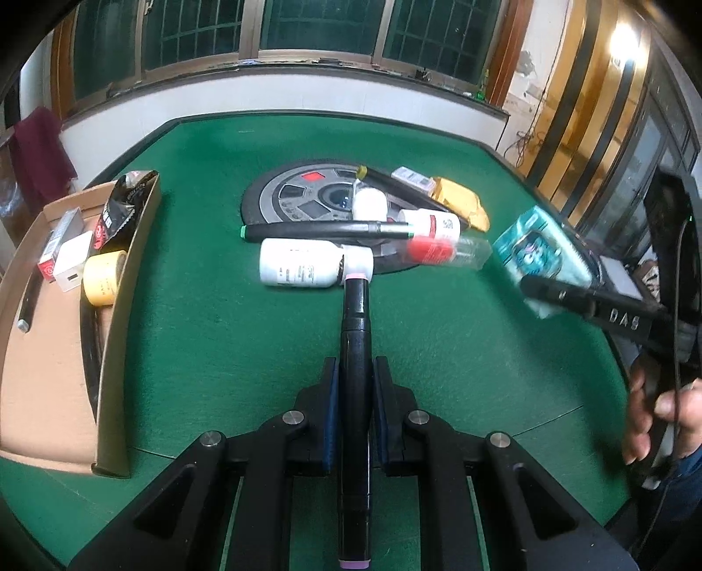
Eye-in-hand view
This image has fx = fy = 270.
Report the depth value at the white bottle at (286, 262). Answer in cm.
Its depth is about 17.0 centimetres.
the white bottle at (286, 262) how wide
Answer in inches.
About 1.3 inches.
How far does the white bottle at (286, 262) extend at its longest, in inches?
3.0 inches or so.
